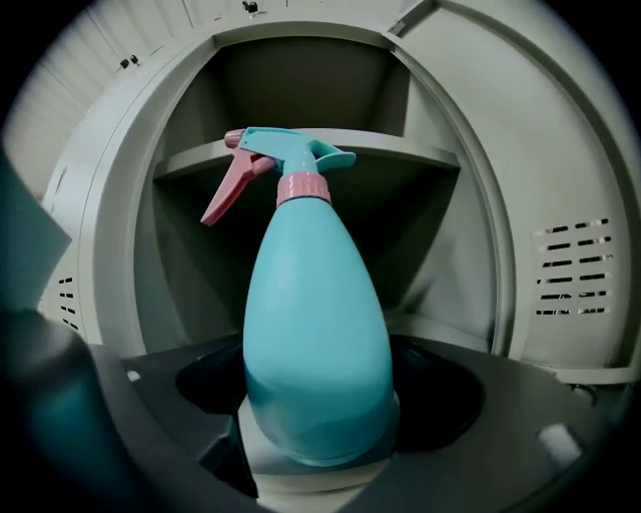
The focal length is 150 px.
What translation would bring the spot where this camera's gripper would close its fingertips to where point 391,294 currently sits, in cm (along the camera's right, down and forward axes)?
(15.6, 2.6, 19.6)

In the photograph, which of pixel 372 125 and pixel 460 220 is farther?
pixel 372 125

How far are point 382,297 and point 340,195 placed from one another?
0.258m

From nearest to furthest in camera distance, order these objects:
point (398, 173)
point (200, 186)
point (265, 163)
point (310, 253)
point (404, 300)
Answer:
1. point (310, 253)
2. point (265, 163)
3. point (200, 186)
4. point (398, 173)
5. point (404, 300)

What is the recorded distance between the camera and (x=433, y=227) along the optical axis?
17.9 cm

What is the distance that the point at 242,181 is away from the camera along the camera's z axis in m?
0.081

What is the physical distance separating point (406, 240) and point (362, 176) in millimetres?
142

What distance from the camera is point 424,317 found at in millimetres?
200

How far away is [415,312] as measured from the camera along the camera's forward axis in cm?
22.4

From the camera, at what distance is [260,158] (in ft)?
0.269

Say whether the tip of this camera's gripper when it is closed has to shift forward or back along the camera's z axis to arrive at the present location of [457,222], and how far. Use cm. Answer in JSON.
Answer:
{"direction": "forward", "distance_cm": 3.2}

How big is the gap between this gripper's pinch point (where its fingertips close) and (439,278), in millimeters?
179

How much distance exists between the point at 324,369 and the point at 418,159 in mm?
180

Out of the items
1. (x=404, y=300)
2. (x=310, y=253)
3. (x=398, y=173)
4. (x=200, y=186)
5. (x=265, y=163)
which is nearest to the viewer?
(x=310, y=253)

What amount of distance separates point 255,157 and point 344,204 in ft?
0.617

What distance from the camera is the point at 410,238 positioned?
9.12 inches

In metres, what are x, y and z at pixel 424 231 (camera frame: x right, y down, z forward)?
(0.152, -0.037, 0.197)

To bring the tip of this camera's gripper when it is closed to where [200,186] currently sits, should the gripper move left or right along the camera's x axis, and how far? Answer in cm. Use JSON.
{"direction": "left", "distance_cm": 12.6}

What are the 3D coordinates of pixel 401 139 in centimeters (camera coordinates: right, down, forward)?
(7.5, -11.0, 11.1)

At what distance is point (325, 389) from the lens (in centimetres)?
4.7

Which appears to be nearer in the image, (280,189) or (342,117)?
(280,189)

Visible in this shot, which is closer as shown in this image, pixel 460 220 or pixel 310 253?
pixel 310 253

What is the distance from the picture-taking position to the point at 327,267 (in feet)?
0.197

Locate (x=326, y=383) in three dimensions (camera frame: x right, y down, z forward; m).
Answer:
(0.002, 0.048, 0.048)

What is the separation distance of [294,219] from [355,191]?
170mm

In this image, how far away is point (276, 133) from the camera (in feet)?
0.263

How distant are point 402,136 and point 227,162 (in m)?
0.270
